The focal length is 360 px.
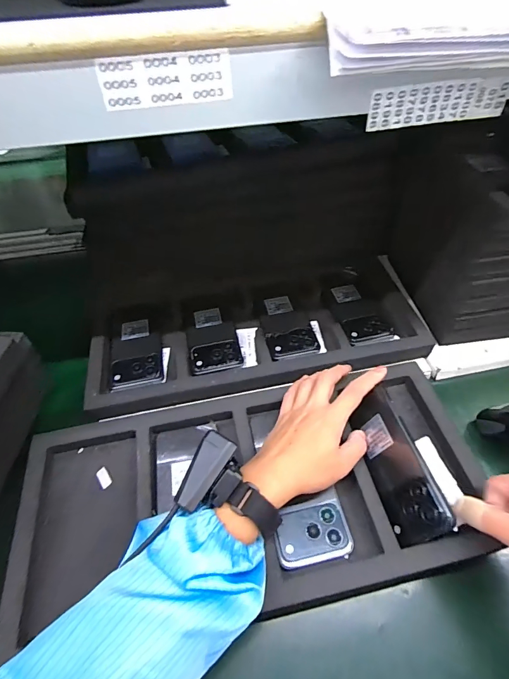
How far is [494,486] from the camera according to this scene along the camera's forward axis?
13.59 inches

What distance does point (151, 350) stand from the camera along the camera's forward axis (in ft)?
1.752

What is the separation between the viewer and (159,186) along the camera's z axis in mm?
540

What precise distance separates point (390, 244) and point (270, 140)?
0.274 m

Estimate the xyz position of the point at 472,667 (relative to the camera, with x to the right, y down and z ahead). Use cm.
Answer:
(20.3, 30.6, 33.8)

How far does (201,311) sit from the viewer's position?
1.868 feet

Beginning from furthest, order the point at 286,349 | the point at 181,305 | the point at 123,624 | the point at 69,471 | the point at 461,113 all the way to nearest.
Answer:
the point at 181,305
the point at 286,349
the point at 69,471
the point at 461,113
the point at 123,624

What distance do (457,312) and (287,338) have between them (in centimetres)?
23.2

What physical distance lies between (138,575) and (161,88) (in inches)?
14.34

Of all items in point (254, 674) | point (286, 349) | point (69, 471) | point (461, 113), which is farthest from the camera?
point (286, 349)

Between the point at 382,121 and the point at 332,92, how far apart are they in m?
0.050

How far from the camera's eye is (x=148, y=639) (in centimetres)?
25.3

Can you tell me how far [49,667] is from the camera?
249mm

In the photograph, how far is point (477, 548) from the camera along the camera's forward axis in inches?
13.88

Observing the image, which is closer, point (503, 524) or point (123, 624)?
point (123, 624)

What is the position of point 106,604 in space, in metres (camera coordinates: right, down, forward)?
(-0.112, 0.199, 0.272)

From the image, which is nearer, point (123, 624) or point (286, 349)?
point (123, 624)

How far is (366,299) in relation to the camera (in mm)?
585

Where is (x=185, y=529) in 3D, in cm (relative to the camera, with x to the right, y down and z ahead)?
(-5.7, 15.7, 29.9)

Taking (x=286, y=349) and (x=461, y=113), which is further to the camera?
(x=286, y=349)

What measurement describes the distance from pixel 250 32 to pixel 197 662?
0.441 metres

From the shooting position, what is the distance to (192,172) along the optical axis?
0.543m

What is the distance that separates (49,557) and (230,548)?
0.200 m
